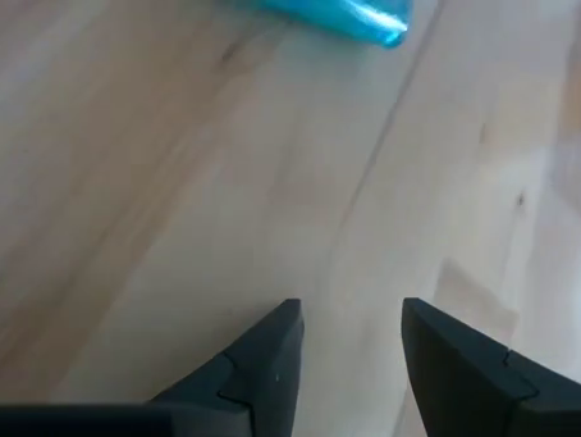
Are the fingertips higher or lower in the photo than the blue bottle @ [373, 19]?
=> The fingertips are lower in the photo.
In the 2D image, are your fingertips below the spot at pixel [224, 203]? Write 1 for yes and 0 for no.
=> 1.
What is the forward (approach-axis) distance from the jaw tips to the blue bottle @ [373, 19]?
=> The approach-axis offset between the TCP and the blue bottle @ [373, 19] is 39 millimetres.
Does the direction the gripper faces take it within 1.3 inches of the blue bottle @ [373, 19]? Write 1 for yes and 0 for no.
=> 0
